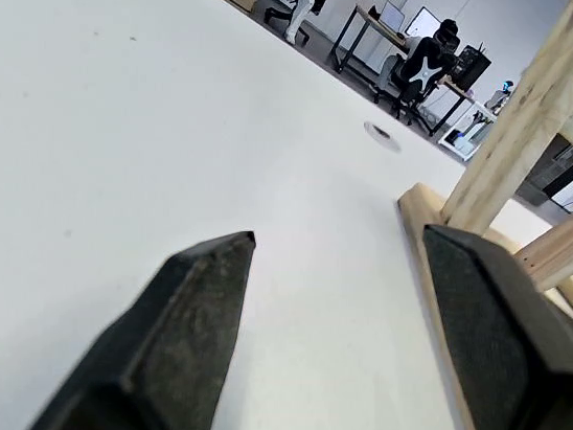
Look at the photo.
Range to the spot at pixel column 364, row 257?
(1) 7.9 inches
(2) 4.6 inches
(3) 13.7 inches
1
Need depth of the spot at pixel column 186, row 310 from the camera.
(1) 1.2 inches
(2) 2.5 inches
2
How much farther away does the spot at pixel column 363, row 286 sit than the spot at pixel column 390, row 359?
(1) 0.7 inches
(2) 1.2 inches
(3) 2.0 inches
2
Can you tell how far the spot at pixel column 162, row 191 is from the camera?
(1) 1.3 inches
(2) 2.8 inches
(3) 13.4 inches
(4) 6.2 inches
4
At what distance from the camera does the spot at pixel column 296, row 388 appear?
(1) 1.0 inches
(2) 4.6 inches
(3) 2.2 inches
2
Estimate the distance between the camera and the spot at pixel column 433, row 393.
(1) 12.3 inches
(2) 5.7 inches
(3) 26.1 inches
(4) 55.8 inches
2
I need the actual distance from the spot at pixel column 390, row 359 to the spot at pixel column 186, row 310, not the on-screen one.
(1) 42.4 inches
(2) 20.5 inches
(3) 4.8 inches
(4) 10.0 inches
3
